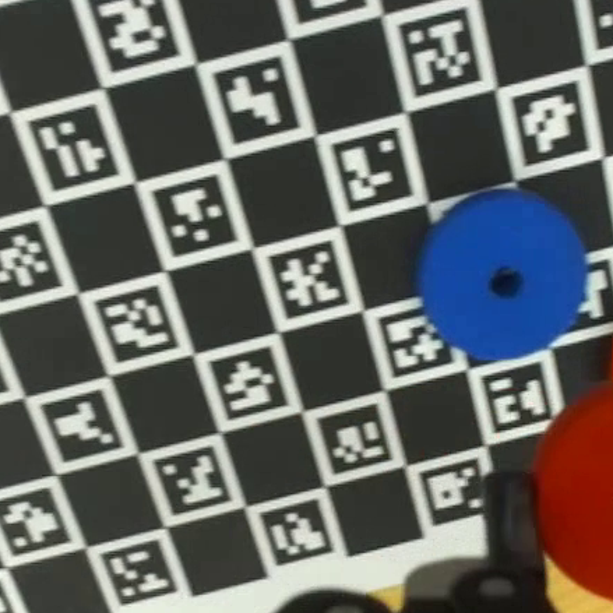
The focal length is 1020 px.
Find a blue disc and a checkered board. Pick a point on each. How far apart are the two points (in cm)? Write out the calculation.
Blue disc: at (501, 259), depth ≈ 22.2 cm
Checkered board: at (73, 182), depth ≈ 22.0 cm
Gap across the image ≈ 9.4 cm
Depth gap = 22.2 - 22.0 = 0.2 cm
Straight-line distance = √(gap across the image² + depth gap²) = √(9.4² + 0.2²) = 9.4 cm
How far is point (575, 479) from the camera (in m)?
0.160
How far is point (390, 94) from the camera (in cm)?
21.9
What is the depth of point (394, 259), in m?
0.231
